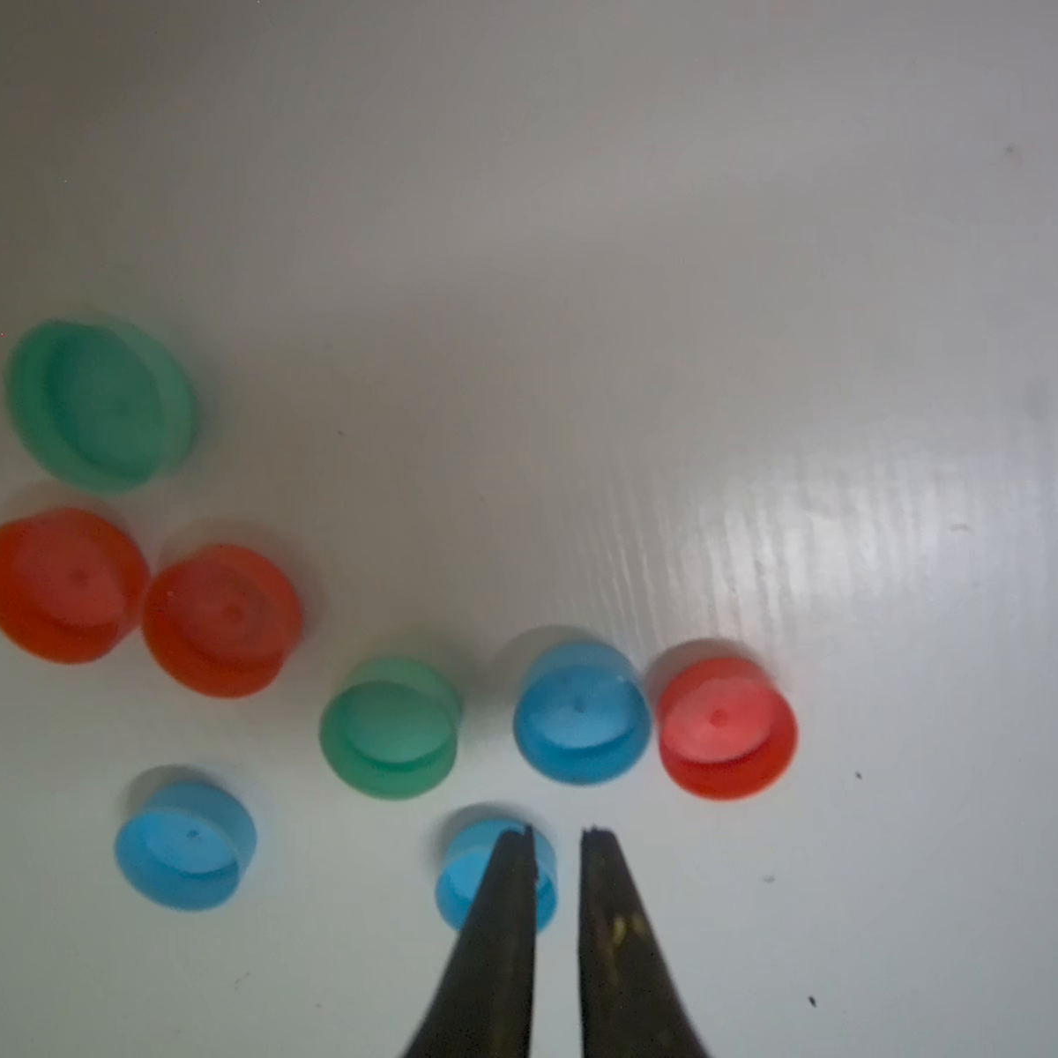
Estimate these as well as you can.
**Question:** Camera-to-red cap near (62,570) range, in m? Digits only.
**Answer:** 0.108

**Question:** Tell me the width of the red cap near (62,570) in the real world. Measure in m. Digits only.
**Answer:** 0.028

